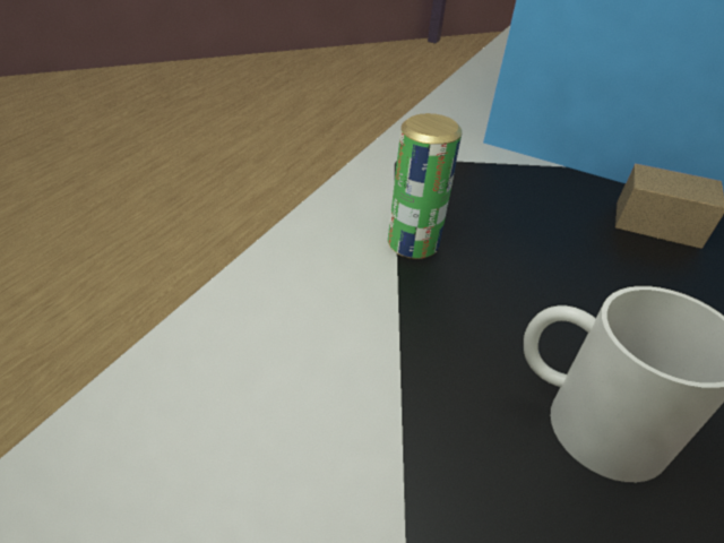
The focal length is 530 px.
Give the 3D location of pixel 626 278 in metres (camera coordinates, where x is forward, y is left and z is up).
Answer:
(0.534, -0.254, -0.007)

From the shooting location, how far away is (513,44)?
2.111 feet

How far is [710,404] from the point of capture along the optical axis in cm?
31.6

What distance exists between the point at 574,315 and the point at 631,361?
0.052 m

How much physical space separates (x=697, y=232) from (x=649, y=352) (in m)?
0.243

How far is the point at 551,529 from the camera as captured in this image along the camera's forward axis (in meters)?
0.343

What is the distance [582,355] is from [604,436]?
0.052m

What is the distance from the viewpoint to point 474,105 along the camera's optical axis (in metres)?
0.823

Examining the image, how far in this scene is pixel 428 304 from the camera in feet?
1.602

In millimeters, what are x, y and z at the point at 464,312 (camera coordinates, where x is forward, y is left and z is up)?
(484, -91, -37)

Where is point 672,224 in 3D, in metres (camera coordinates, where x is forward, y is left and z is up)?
(0.572, -0.318, 0.048)

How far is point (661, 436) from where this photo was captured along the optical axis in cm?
33.5

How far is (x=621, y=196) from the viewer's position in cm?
62.0

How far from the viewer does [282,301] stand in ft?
1.573

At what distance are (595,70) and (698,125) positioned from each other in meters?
0.121

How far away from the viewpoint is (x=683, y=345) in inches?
14.67

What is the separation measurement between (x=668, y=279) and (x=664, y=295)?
19.9 cm
